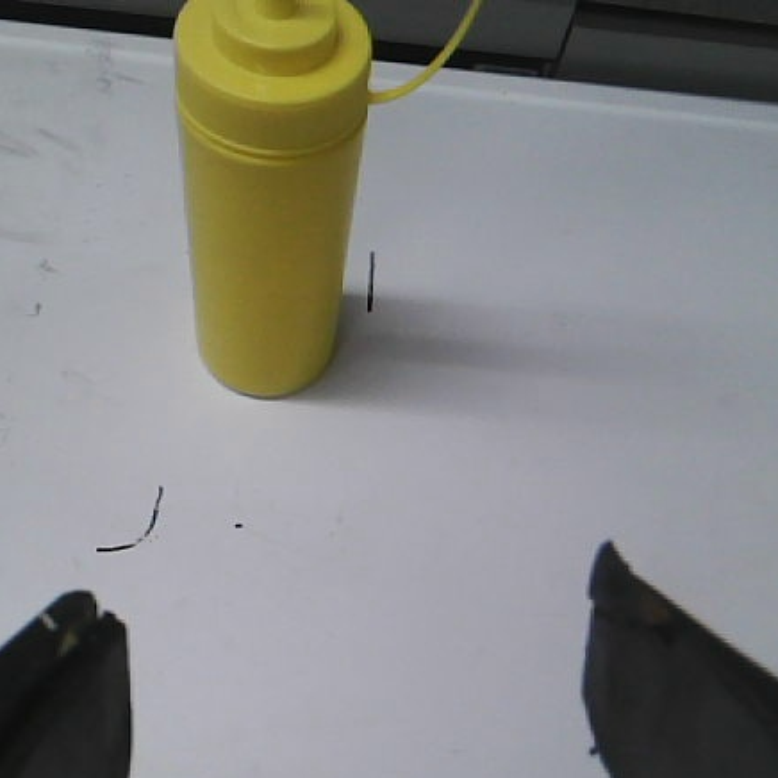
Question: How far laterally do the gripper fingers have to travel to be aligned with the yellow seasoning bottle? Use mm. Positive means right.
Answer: -22

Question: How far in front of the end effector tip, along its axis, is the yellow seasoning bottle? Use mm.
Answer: 176

